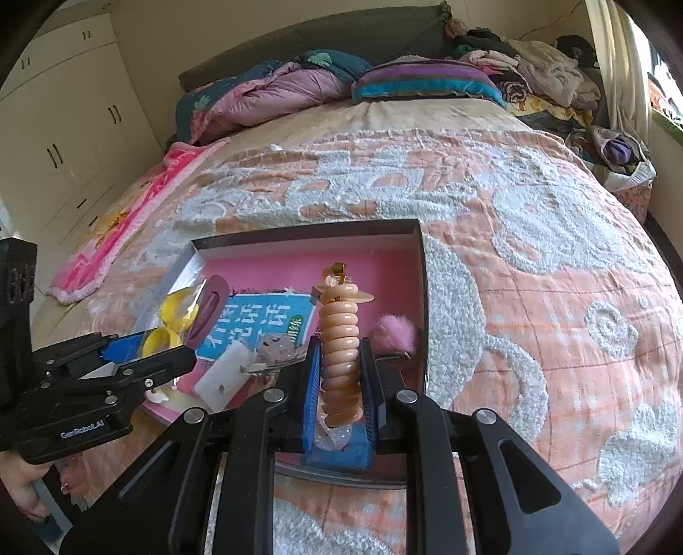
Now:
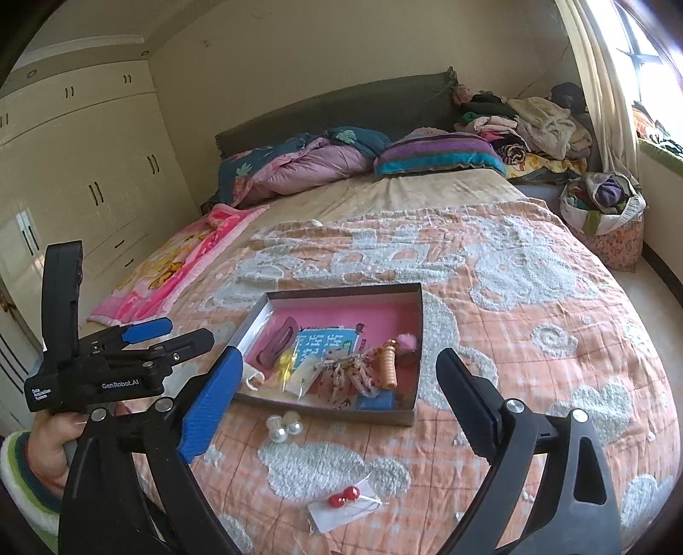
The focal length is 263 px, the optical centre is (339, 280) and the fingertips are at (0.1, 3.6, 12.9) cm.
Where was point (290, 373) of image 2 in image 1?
[206, 367]
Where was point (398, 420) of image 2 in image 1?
[378, 487]
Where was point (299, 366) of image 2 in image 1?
[221, 357]
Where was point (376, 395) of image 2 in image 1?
[340, 446]
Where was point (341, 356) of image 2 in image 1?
[282, 353]
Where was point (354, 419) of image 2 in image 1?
[304, 478]
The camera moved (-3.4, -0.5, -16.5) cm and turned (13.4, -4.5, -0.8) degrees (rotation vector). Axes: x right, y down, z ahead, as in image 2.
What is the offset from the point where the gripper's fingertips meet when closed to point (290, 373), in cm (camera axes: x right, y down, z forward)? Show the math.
Match in image 1: (206, 367)
Lens distortion: too large to triangulate
Estimated depth: about 35.1 cm
Right of the camera: about -6.9 cm
Down from the camera: about 13.1 cm
From the fingertips = (right, down, depth) - fingertips = (-6.9, 13.1, 35.1) - (0.1, 3.6, 12.9) = (-7.0, 9.5, 22.2) cm
Would the fingertips close on that exact spot? no
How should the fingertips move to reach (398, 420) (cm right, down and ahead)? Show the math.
Match in image 1: (378, 487)
Lens distortion: too large to triangulate
Estimated depth: about 25.5 cm
Right of the camera: about 6.6 cm
Down from the camera: about 15.4 cm
From the fingertips = (right, down, depth) - fingertips = (6.6, 15.4, 25.5) - (0.1, 3.6, 12.9) = (6.5, 11.8, 12.6) cm
Would the fingertips close on that exact spot? no
